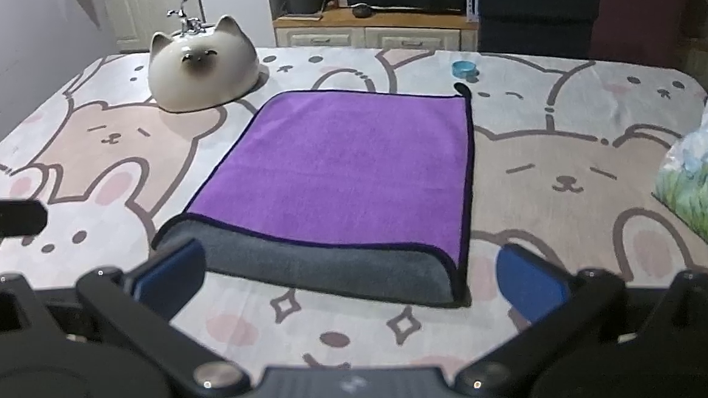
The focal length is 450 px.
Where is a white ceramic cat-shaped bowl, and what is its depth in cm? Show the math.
Location: (202, 69)
Edge pixels: (193, 32), (212, 106)
Apparent size = √((212 - 193)² + (106 - 32)²) = 76 px
True size ≈ 11.5 cm
Distance = focal length · true size / apparent size = 450 · 11.5 / 76 = 68.1 cm
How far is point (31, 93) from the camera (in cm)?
100.2
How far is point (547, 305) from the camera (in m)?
0.100
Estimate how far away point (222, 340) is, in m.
0.343
